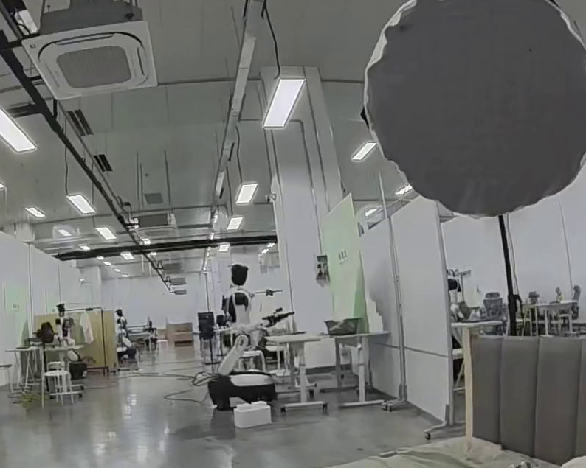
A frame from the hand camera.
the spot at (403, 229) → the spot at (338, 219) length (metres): 1.21
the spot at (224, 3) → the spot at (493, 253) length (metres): 8.68
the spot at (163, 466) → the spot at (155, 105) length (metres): 6.58
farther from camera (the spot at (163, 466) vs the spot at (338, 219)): spot at (338, 219)
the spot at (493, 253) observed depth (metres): 10.45
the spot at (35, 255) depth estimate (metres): 7.11
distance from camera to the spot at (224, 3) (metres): 5.31
